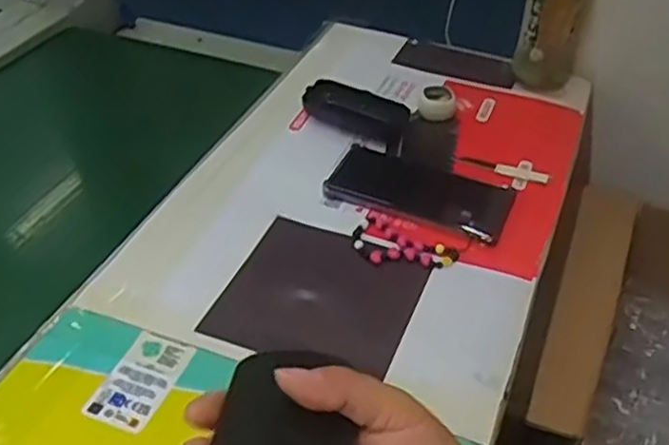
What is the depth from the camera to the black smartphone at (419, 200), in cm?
66.8
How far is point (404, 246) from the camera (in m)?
0.609
